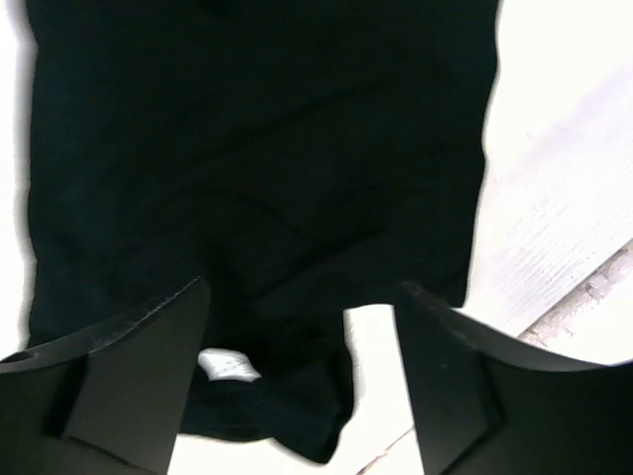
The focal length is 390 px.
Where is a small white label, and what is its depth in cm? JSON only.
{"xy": [225, 367], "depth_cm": 25.1}
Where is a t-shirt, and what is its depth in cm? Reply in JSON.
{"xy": [258, 148], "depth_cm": 21.0}
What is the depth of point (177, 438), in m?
0.277
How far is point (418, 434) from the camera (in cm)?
11.4
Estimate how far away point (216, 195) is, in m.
0.218
